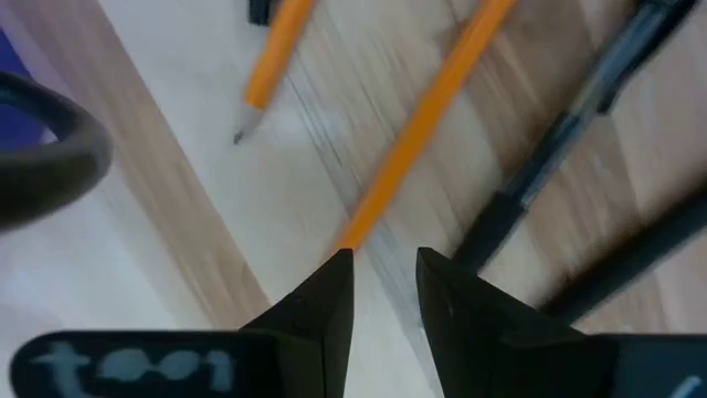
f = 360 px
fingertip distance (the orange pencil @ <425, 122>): 5 cm.
